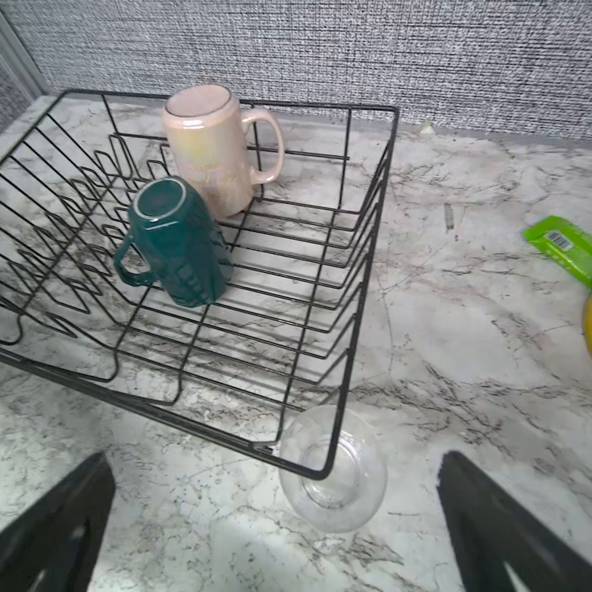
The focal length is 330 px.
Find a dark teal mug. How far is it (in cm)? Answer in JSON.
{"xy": [173, 233], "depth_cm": 29.0}
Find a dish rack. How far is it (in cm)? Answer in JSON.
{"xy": [216, 368], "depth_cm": 35.6}
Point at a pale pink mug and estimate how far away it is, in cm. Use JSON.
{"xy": [206, 122], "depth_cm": 33.7}
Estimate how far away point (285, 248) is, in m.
0.42
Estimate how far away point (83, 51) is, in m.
0.63
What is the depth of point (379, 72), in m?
0.48
